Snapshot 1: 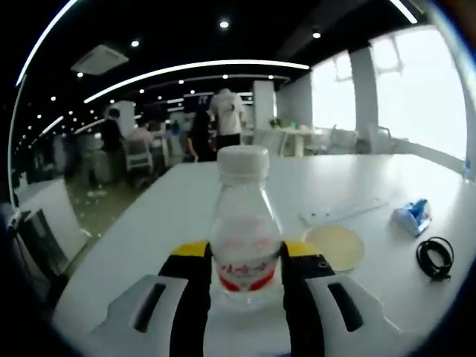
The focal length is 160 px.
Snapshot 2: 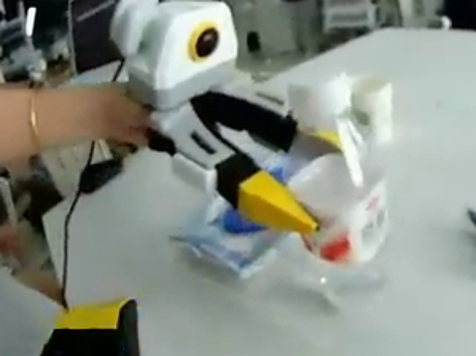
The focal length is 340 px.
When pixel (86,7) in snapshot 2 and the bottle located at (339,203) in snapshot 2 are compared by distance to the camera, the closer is the bottle located at (339,203) in snapshot 2.
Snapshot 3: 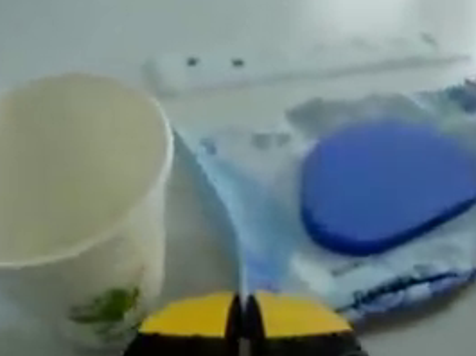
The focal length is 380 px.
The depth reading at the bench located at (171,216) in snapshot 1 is 33 cm.
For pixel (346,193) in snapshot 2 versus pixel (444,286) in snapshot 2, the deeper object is pixel (444,286) in snapshot 2.
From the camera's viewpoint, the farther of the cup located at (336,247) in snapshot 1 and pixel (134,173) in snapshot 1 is pixel (134,173) in snapshot 1.
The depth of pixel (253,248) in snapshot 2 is 31 cm.
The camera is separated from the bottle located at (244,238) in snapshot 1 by 9 cm.
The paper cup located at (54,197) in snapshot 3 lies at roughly 13 cm from the camera.
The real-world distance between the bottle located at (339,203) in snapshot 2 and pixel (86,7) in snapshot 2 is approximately 86 cm.
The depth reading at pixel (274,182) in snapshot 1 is 50 cm.
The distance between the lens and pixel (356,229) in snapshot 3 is 15 cm.
